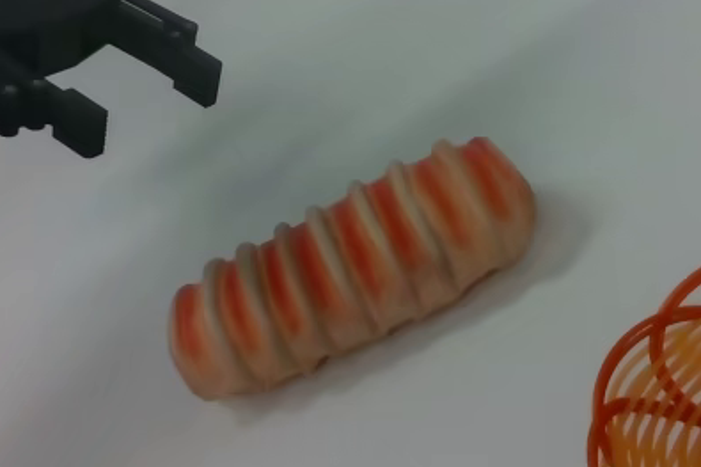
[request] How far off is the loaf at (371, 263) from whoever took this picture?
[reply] 38 cm
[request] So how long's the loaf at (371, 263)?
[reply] 14 cm
